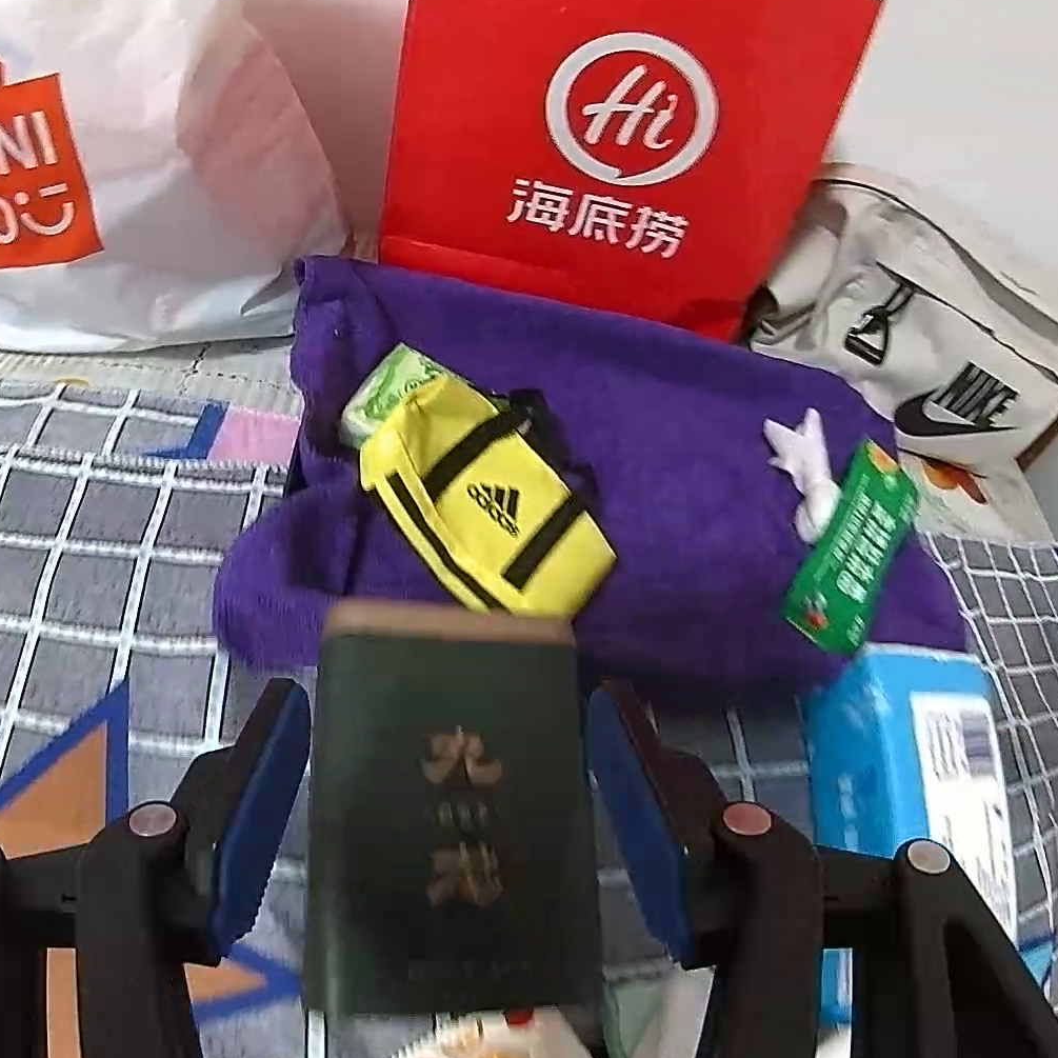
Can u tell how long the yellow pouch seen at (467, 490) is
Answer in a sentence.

The span of the yellow pouch seen at (467, 490) along its longest direction is 10.4 centimeters.

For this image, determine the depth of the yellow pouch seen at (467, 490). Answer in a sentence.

The yellow pouch seen at (467, 490) lies at roughly 25.4 centimeters from the camera.

